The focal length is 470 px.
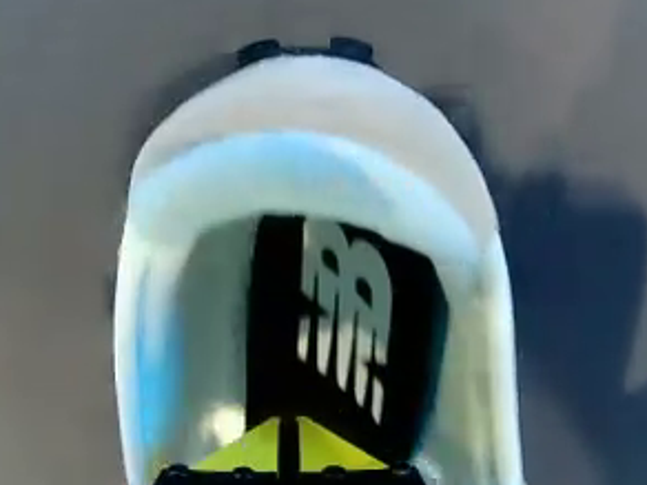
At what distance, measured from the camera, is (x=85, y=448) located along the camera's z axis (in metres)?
0.18

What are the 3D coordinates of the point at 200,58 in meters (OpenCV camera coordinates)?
(-0.045, -0.069, 0.161)

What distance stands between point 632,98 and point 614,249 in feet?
0.21

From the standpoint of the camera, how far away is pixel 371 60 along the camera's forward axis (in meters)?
0.16

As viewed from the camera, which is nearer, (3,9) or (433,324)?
(433,324)

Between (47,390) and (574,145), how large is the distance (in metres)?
0.25

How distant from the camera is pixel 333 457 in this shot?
0.302ft

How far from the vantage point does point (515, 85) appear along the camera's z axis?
16.2 centimetres

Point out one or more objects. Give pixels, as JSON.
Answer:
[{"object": "white shoe", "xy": [306, 140]}]

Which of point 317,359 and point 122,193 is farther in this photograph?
point 122,193

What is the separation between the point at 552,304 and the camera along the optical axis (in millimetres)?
173

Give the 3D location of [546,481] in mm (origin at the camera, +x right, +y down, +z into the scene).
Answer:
(108, 113, 184)

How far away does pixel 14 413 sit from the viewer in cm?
18.0

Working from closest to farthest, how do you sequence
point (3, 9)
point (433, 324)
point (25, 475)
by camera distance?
1. point (433, 324)
2. point (3, 9)
3. point (25, 475)

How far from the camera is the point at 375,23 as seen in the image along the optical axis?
15.9 centimetres

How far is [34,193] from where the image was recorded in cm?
16.7

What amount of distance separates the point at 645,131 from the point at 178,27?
0.20 metres

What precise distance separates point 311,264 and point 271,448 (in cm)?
5.0
